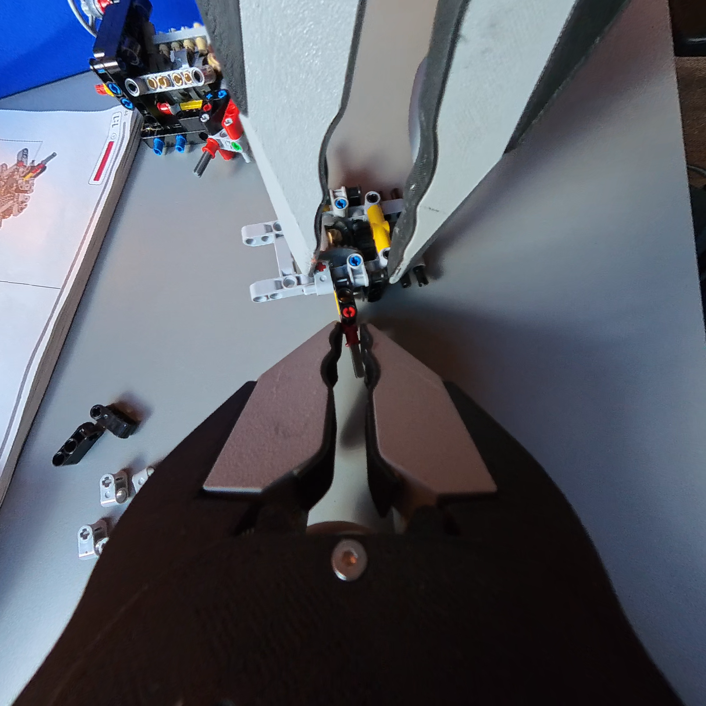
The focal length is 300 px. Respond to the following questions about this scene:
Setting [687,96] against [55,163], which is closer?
[55,163]

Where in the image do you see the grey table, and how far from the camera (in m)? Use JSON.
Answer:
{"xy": [534, 382], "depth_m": 0.140}

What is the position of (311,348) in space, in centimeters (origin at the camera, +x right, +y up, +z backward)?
(-1.5, 0.2, -11.1)

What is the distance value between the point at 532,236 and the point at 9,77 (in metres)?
0.379

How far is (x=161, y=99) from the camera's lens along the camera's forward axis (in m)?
0.189

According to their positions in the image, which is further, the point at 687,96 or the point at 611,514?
the point at 687,96

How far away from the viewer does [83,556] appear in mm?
137

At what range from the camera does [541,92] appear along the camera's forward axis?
7.7cm

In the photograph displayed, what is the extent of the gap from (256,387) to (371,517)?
0.279 ft

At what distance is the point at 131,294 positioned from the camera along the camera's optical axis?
175 mm

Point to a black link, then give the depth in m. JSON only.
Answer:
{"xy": [345, 302], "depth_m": 0.131}

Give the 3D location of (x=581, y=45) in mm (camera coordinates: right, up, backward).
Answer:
(54, 72, -70)

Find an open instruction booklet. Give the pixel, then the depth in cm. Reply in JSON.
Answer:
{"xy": [45, 229], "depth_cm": 18.7}

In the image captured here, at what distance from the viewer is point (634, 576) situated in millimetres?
119

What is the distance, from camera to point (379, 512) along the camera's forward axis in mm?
131

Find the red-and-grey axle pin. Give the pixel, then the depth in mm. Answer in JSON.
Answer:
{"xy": [351, 336], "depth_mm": 135}

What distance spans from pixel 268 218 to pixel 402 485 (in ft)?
0.550

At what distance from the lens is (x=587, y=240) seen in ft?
0.502

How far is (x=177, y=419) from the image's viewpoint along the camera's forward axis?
0.507 feet

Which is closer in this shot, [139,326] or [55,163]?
[139,326]

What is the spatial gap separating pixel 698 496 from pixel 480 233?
149 millimetres
